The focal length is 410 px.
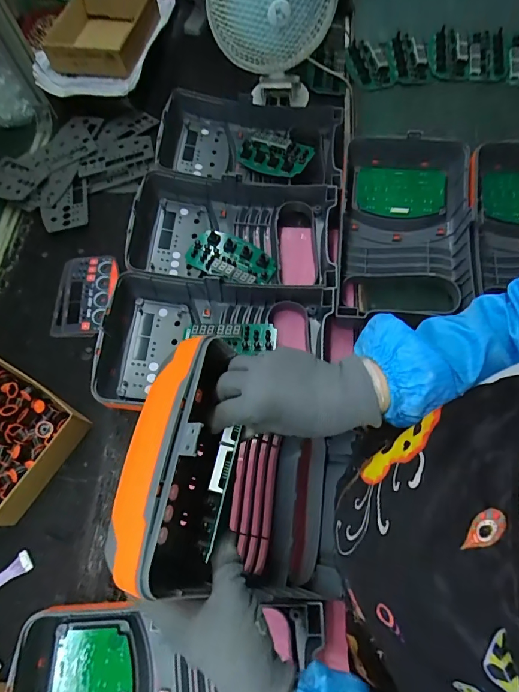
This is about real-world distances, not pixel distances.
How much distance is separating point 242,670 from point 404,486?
0.180 m

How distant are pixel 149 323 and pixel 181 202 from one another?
22.5 cm

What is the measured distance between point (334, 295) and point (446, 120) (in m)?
0.500

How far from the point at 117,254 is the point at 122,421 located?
321 millimetres

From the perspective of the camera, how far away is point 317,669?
328mm

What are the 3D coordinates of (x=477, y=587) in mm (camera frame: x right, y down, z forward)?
(108, 120, 201)

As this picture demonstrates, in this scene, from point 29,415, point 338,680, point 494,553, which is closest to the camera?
point 494,553

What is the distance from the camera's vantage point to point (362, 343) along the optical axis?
399mm

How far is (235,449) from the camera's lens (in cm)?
35.4

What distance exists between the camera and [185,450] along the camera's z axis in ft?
0.957

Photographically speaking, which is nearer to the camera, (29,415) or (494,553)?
(494,553)

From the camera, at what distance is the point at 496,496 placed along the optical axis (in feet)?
0.685

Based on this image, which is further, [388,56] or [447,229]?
[388,56]

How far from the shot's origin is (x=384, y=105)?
2.612 ft

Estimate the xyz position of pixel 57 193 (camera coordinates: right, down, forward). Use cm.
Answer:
(-36.8, -27.7, 73.9)

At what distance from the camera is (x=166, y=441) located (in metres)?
0.297

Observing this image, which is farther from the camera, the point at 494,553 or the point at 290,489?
the point at 290,489

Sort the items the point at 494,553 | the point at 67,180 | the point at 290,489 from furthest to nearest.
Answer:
the point at 67,180 > the point at 290,489 > the point at 494,553

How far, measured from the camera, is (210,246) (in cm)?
67.2

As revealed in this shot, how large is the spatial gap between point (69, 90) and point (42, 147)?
11.7 cm

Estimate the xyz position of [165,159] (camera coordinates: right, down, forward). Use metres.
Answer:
(-0.155, -0.308, 0.671)

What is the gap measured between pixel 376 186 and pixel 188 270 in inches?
13.84

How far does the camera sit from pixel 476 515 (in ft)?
0.704
